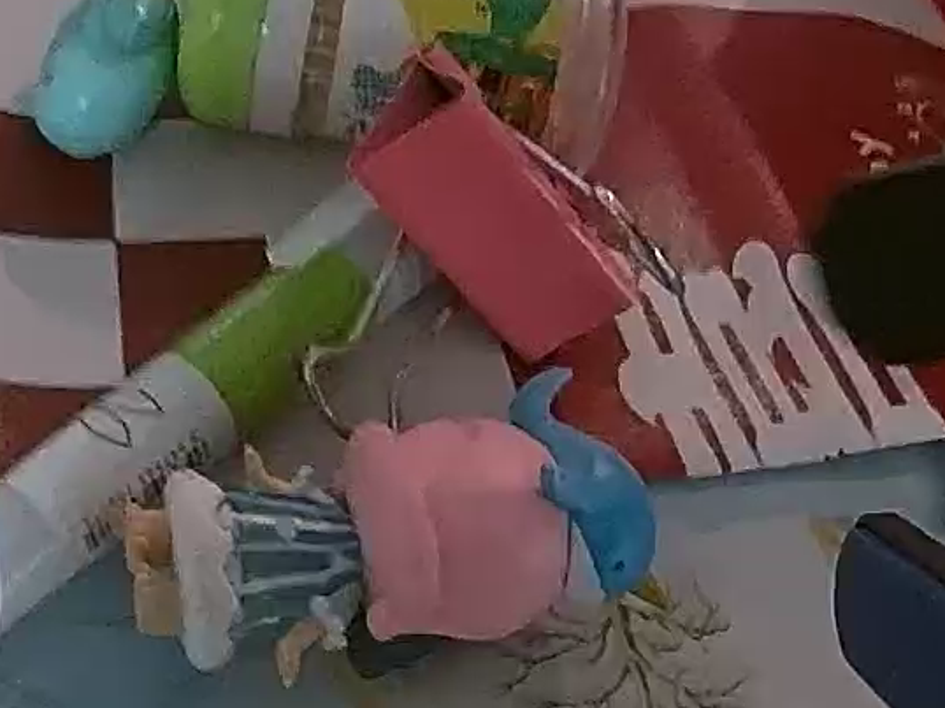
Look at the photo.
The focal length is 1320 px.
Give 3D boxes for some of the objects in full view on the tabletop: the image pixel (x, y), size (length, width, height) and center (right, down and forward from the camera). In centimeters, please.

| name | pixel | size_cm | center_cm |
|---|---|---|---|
| pink toy figurine | [466, 531] | [7.1, 3.1, 2.8] | [-1.2, 3.1, 18.8] |

